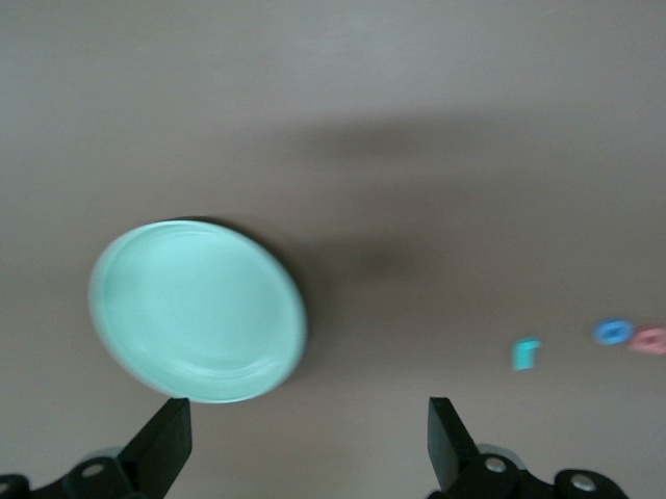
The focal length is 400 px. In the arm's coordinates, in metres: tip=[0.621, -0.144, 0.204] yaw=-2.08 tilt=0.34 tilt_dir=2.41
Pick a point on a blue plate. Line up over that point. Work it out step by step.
Blue plate: at (198, 311)
Going straight down, the gripper lands at: (342, 225)
Offset right in the image ≈ -0.142 m
Offset up in the image ≈ -0.088 m
Image right, in the arm's axes = (cos(yaw), sin(yaw)) = (cos(-2.08), sin(-2.08)) = (-0.487, -0.873)
Image up, in the arm's axes = (-sin(yaw), cos(yaw)) = (0.873, -0.487)
Move = offset right × image right + offset up × image up = -0.142 × (-0.487, -0.873) + (-0.088) × (0.873, -0.487) = (-0.008, 0.167) m
Target = tip + move = (0.621, -0.144) + (-0.008, 0.167) = (0.613, 0.023) m
Distance to move = √((-0.008)² + 0.167²) = 0.167 m
Already lined up (within 0.02 m)? 0.167 ≥ 0.02, so no
